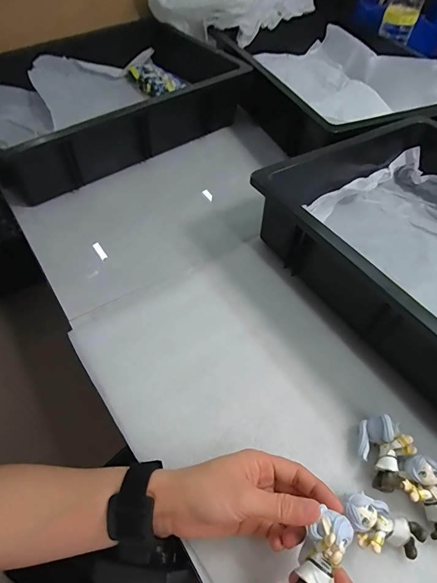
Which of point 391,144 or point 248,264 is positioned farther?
point 391,144

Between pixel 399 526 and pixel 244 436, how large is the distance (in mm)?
140

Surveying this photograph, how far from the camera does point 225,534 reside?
0.812 ft

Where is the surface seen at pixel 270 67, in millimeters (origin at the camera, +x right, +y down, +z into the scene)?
(107, -463, 795)

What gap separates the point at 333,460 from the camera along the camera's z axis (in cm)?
30.3

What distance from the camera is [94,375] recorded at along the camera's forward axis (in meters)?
0.349

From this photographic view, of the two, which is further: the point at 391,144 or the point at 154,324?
the point at 391,144

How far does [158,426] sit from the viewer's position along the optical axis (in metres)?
0.318

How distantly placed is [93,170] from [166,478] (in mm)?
477

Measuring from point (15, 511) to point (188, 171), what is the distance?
0.506m

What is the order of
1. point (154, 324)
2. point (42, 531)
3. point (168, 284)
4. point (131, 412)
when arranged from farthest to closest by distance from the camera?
point (168, 284), point (154, 324), point (131, 412), point (42, 531)

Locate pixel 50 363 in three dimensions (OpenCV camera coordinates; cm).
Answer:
(-81.8, 36.4, 159.5)

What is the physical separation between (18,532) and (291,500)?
0.686 ft

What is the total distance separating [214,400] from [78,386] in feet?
5.186

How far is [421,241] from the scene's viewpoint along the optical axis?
0.494 meters

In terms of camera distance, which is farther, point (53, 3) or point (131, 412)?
point (53, 3)

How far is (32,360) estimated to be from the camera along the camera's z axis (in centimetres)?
156.1

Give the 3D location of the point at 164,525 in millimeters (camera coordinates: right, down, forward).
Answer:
(-41, 178, 236)

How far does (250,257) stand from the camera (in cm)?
47.6

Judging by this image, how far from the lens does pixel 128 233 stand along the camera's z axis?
49.5cm

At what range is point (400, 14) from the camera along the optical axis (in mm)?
780

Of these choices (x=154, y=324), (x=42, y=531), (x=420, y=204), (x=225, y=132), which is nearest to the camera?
(x=42, y=531)

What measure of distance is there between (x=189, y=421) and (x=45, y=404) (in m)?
1.612
